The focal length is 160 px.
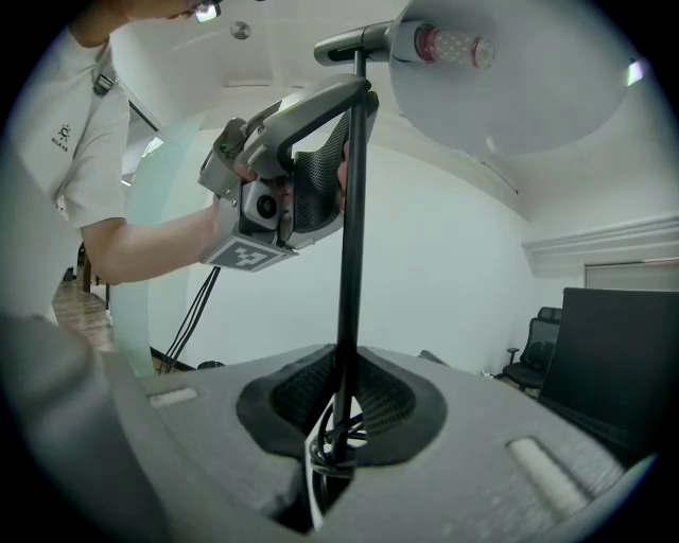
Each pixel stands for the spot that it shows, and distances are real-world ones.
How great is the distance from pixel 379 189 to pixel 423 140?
4.290 ft

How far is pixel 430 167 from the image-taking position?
4.681 feet

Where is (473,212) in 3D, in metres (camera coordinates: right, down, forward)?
(1.507, -0.641, 1.471)

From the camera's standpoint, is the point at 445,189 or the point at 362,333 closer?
the point at 362,333

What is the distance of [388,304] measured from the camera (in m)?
1.279

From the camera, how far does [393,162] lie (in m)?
1.360

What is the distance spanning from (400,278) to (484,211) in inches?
58.10

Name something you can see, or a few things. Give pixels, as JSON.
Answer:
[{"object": "pale bulb", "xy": [456, 47]}]

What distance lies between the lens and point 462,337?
4.426ft

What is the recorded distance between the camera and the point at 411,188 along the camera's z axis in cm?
136.7

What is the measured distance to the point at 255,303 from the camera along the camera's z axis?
3.778 feet

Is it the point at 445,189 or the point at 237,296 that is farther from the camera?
the point at 445,189

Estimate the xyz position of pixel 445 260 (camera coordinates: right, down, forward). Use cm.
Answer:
(98.1, -7.9, 136.7)

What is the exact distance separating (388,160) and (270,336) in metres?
1.903

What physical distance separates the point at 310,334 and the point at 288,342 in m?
0.190

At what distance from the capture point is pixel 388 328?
50.05 inches

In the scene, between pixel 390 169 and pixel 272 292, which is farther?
pixel 390 169

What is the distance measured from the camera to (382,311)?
1.271 metres
